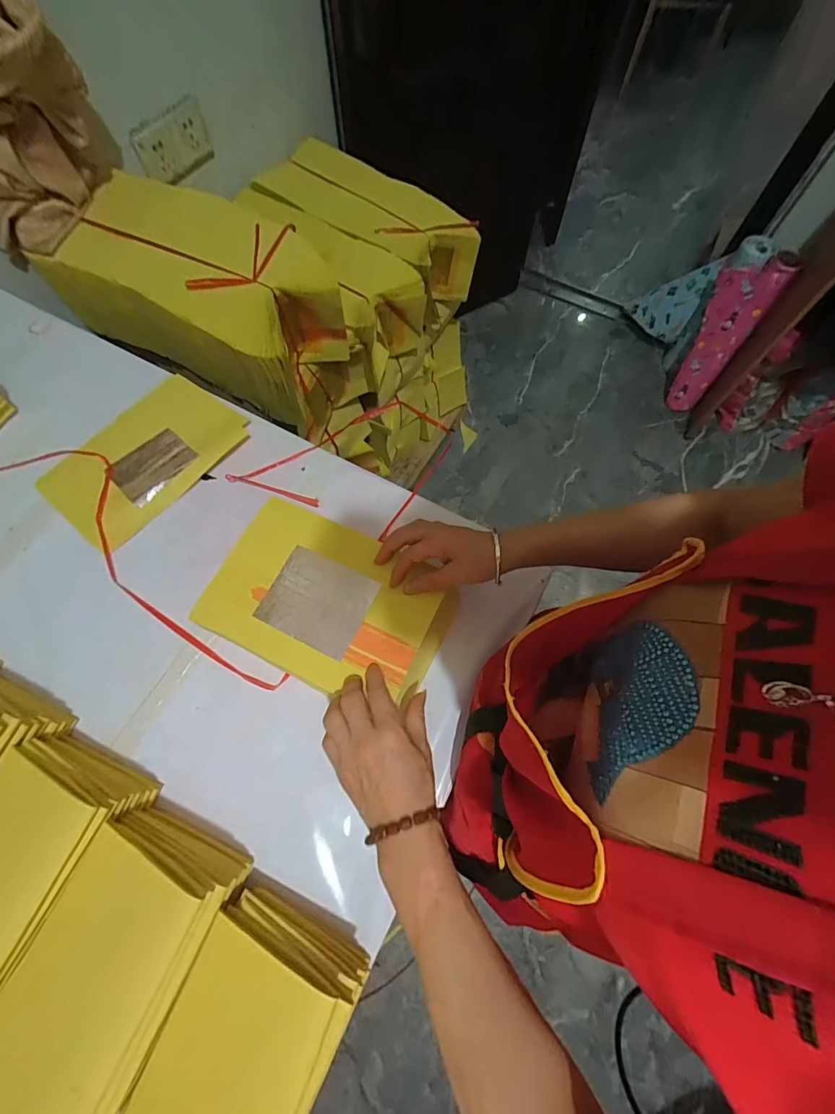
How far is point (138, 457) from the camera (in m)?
0.55
